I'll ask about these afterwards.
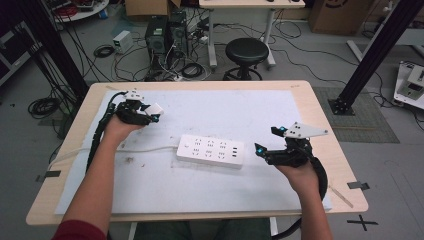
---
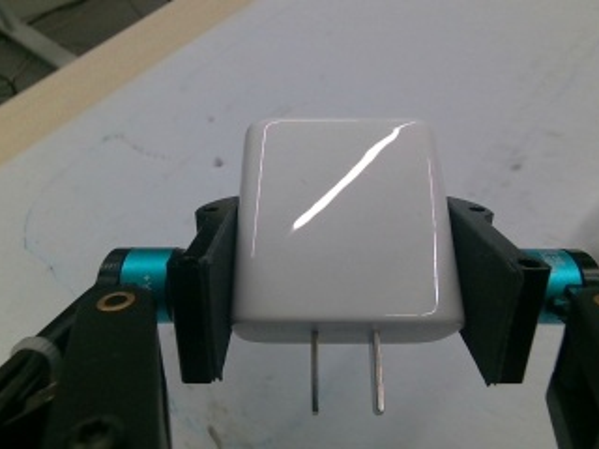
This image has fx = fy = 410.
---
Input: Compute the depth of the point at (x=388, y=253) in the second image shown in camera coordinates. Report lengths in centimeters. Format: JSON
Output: {"value_cm": 8.6}
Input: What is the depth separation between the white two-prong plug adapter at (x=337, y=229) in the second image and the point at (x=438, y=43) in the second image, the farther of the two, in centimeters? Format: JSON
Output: {"value_cm": 16.3}
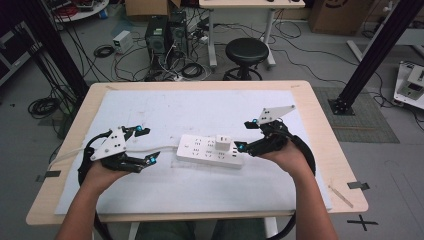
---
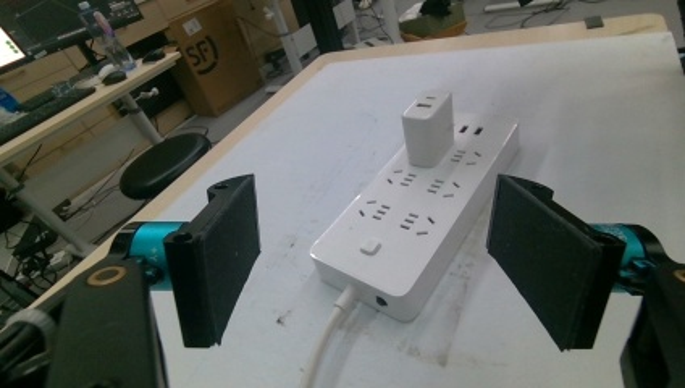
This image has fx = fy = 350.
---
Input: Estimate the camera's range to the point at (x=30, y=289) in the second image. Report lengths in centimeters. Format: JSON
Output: {"value_cm": 18.3}
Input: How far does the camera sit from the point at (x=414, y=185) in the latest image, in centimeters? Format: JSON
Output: {"value_cm": 28.8}
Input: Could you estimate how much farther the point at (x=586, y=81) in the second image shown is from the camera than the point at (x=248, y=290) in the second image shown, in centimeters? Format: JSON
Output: {"value_cm": 14.1}
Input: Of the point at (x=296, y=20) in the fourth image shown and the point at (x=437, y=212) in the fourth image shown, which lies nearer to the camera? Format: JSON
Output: {"value": "point at (x=437, y=212) in the fourth image shown"}
